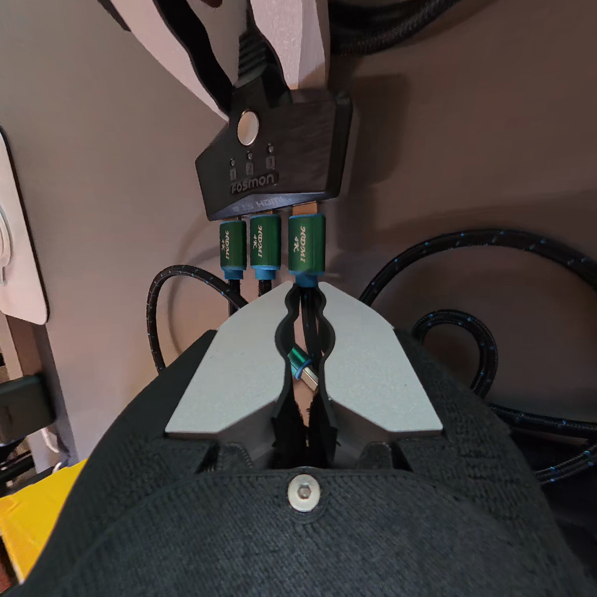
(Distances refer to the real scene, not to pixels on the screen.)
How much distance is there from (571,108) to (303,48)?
0.328 ft

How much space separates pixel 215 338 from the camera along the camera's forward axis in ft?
0.300

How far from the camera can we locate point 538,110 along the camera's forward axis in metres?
0.102

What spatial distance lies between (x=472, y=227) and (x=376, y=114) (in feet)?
0.224

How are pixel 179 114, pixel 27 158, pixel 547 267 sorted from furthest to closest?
1. pixel 27 158
2. pixel 179 114
3. pixel 547 267

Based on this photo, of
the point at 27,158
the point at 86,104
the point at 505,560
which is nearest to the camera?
the point at 505,560

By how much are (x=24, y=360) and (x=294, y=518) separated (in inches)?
22.40

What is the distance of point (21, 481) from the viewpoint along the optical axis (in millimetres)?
1978

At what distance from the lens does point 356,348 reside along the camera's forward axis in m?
0.085

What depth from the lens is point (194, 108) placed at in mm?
180

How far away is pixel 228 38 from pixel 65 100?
0.588 feet

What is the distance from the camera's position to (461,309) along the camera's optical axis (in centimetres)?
12.8

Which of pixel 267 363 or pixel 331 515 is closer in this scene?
pixel 331 515

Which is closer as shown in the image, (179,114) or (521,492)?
(521,492)

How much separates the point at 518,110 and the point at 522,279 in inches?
2.59

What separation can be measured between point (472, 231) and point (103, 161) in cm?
27.6

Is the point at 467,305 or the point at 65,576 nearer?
the point at 65,576

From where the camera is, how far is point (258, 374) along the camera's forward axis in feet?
0.254

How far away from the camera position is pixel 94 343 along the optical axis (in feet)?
1.024

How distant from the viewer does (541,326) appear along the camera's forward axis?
0.114 meters

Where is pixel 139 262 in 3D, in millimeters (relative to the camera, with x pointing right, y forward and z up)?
(-136, 242, 30)

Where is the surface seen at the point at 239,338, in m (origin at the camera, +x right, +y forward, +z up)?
(-0.019, 0.091, -0.013)

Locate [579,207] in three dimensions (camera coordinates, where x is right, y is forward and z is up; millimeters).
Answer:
(106, 102, 34)
